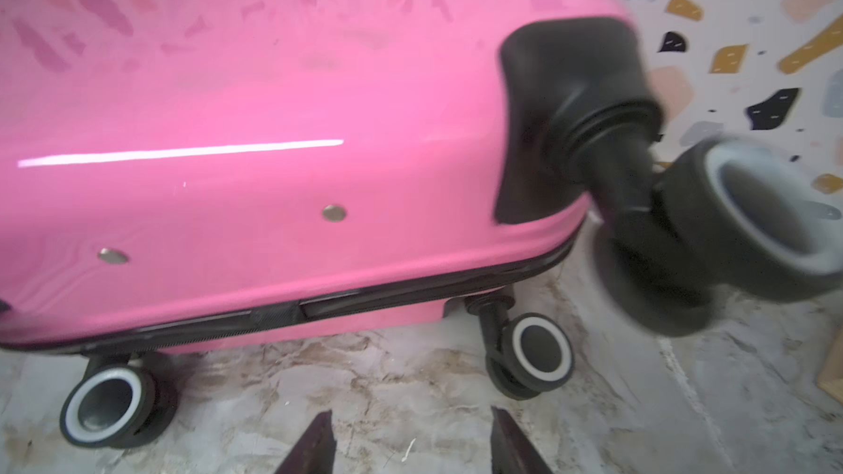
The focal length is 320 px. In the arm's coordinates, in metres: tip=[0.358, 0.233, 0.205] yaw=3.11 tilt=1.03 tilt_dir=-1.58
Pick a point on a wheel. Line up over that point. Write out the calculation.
Wheel: pixel (734, 197)
Going straight down, the gripper lands at: (420, 450)
Offset right in the picture: about 0.095 m
Offset up in the picture: about 0.055 m
Picture right, in the arm's axes = (cos(yaw), sin(yaw)) = (cos(3.11), sin(3.11)) = (-1.000, 0.032)
Picture up, in the arm's axes = (-sin(yaw), cos(yaw)) = (-0.032, -1.000)
Move = offset right * picture right + offset up * picture up = 0.095 * (-1.000, 0.032) + 0.055 * (-0.032, -1.000) = (-0.097, -0.052) m
Goal = tip + move = (0.358, 0.233) + (-0.097, -0.052) = (0.261, 0.181) m
Distance to move = sqrt((-0.097)^2 + (-0.052)^2) = 0.110 m
Lined up before moving (within 0.02 m)? 0.110 >= 0.02, so no
